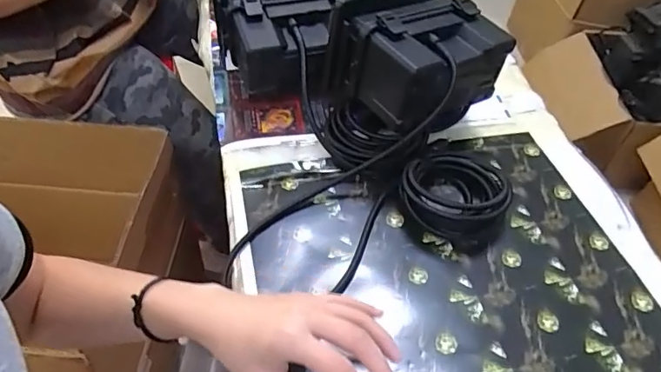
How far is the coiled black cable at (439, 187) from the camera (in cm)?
54.7
